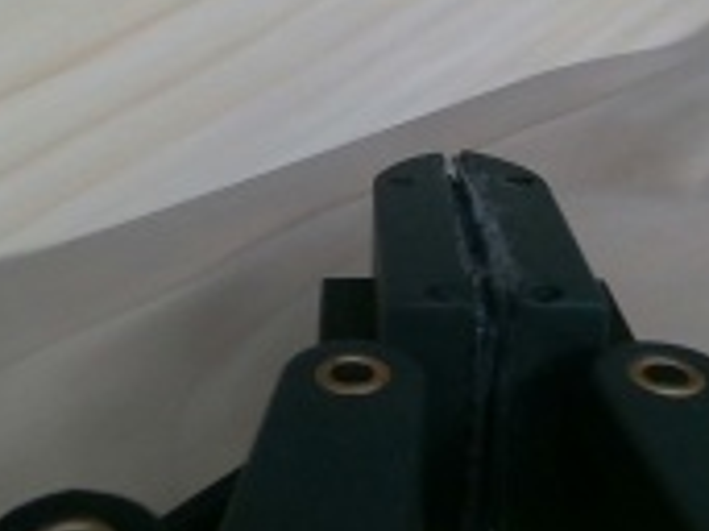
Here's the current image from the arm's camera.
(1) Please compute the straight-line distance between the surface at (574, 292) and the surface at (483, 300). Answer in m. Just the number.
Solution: 0.008
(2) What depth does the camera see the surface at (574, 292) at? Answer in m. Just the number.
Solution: 0.080
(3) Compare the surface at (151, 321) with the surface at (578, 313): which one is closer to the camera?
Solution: surface at (578, 313)
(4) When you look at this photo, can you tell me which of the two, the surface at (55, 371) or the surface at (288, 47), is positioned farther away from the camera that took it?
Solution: surface at (288, 47)
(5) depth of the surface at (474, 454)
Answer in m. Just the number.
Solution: 0.082
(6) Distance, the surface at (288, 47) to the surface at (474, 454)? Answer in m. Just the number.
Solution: 0.108
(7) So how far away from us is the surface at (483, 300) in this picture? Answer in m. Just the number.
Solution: 0.082
